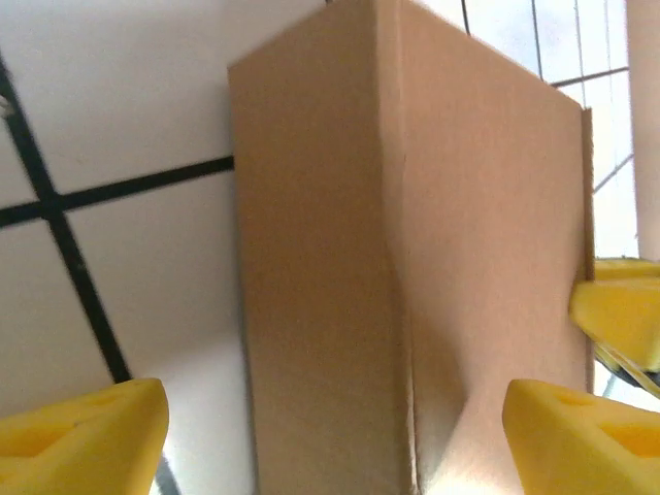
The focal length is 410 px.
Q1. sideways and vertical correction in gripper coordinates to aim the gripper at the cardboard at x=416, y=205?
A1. right by 16 mm; up by 45 mm

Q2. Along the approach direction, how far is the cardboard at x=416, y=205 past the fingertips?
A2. 6 mm

